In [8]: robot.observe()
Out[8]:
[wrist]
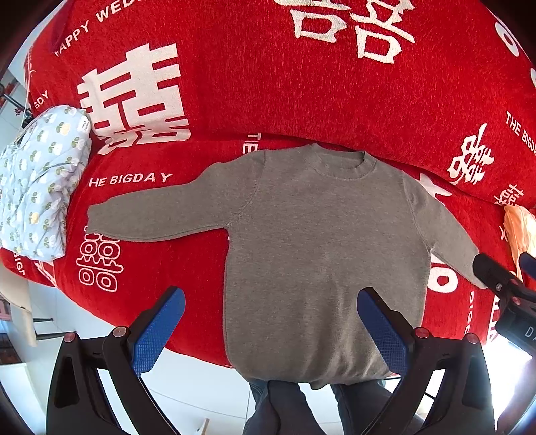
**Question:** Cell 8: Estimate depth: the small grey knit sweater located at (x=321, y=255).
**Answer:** Approx. 34.8 centimeters.

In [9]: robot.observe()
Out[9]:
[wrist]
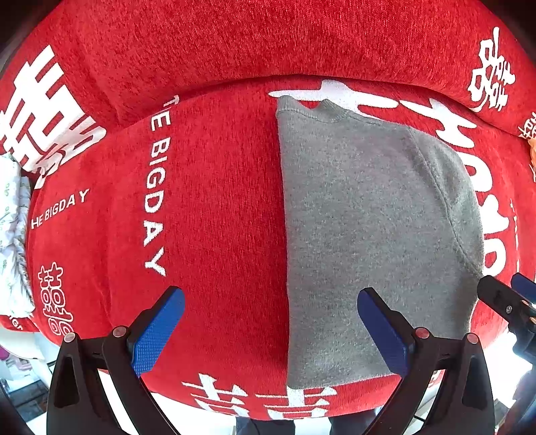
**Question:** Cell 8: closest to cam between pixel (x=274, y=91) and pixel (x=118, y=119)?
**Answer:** Pixel (x=274, y=91).

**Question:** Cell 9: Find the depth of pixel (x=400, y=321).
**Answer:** Approx. 7.1 centimeters.

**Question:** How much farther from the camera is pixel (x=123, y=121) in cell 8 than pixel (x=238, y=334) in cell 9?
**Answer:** 15.4 centimeters.

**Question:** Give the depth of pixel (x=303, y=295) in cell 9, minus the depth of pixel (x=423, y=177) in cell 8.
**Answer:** -24.7 centimeters.

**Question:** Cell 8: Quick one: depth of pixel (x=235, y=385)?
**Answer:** Approx. 73.9 centimeters.

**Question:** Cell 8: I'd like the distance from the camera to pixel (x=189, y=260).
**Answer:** Approx. 36.3 centimeters.

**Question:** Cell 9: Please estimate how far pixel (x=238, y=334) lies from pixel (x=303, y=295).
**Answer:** Approx. 9.1 centimeters.

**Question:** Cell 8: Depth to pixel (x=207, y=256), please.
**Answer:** Approx. 36.2 centimeters.

